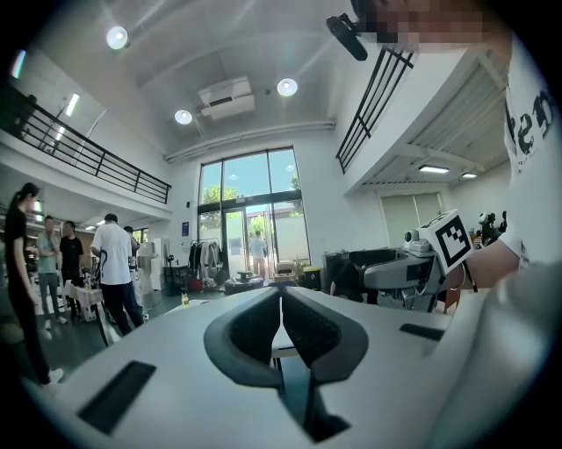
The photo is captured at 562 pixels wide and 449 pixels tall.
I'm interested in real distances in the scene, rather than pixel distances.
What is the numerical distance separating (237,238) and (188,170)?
3903mm

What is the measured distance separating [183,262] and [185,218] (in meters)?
1.74

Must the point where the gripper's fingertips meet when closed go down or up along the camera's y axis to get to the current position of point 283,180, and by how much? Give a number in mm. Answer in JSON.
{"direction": "up", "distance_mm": 1691}

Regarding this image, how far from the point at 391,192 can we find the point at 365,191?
1112 mm

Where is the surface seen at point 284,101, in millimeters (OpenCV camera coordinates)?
(168, -4626, 3970)

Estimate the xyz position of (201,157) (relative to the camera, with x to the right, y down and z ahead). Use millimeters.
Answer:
(-3534, -2966, 5090)

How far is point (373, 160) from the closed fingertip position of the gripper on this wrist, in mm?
3555

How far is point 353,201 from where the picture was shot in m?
4.25

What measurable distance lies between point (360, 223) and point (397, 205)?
70.65 inches

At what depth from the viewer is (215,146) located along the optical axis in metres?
4.91

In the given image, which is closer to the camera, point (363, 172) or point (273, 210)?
point (363, 172)

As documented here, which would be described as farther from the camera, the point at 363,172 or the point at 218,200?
the point at 218,200

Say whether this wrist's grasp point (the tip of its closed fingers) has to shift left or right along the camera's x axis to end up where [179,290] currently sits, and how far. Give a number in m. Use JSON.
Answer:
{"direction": "left", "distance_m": 3.478}

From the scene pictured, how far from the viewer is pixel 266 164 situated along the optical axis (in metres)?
5.09

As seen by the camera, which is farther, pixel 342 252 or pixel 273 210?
pixel 273 210

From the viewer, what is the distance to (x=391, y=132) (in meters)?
1.78

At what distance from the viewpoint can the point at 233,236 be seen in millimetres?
4669

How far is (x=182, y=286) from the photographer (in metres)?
3.81

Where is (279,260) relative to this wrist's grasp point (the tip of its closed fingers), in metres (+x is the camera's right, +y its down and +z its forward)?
(-0.036, 1.189, 4.286)

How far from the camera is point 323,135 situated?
4750mm

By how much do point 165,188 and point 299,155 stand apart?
19.510 feet

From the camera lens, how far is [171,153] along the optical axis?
4796 mm

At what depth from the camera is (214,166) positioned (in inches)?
211.02

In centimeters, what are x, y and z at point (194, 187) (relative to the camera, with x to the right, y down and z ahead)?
(-356.0, -150.4, 485.5)

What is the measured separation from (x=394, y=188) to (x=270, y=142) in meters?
5.20
